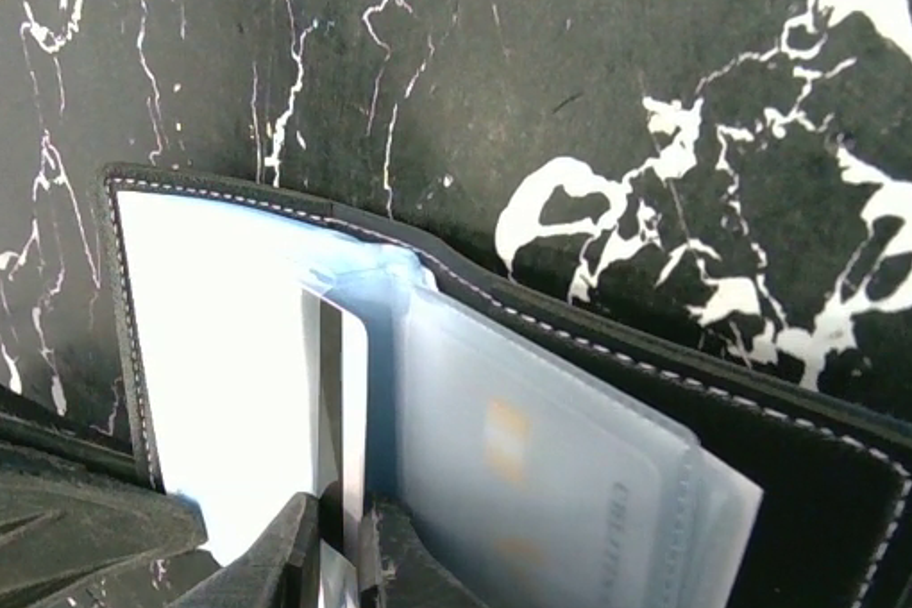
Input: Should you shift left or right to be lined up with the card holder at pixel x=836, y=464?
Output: right
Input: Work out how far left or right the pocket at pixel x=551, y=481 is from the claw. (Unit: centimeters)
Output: 3.3cm to the right
